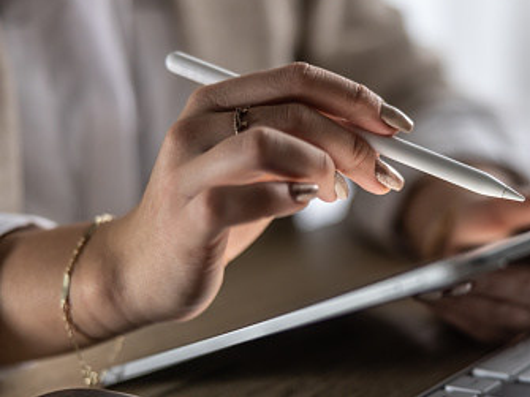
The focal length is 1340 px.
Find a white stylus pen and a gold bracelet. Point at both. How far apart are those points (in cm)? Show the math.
White stylus pen: pixel (377, 141), depth ≈ 49.5 cm
Gold bracelet: pixel (65, 304), depth ≈ 53.4 cm
Gap in the image plane ≈ 14.0 cm
Depth gap = 53.4 − 49.5 = 3.9 cm
Straight-line distance = √(gap in the image plane² + depth gap²) = √(14.0² + 3.9²) = 14.5 cm
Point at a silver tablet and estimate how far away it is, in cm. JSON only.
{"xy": [420, 277], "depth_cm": 42.1}
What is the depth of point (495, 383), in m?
0.496
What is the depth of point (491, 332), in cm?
57.8
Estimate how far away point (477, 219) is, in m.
0.636
